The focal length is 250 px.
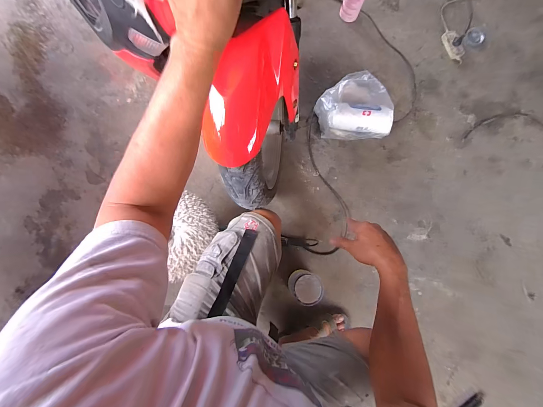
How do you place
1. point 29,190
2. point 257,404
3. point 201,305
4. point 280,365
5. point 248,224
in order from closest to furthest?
1. point 257,404
2. point 280,365
3. point 201,305
4. point 248,224
5. point 29,190

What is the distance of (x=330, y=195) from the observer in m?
0.948

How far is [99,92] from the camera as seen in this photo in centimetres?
98.5

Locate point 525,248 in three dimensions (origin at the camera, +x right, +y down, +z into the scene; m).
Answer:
(0.976, 0.173, 0.938)

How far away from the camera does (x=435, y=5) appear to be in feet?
3.507

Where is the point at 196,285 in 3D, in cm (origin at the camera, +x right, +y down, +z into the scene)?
(-17.3, 19.2, 59.3)

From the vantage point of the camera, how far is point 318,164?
3.162ft

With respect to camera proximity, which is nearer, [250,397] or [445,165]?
[250,397]

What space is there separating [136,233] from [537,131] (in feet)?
4.791

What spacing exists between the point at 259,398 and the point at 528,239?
3.998 feet

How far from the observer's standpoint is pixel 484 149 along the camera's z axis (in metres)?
0.991

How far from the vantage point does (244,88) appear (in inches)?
18.81

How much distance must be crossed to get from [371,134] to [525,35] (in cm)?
88.9

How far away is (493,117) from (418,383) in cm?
110.5

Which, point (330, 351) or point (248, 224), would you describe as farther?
point (248, 224)

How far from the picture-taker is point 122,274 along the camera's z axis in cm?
24.7

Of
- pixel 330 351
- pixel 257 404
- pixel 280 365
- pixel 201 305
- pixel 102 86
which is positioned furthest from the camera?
pixel 102 86

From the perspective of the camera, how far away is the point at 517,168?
95.0 cm

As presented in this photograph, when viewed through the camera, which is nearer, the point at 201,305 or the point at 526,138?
the point at 201,305

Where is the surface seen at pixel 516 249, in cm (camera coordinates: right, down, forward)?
(94.8, 17.8, 94.3)

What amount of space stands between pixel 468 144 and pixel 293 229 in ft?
2.642

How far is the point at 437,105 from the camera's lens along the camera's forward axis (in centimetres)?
99.5

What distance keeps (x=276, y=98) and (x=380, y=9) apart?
3.145 ft
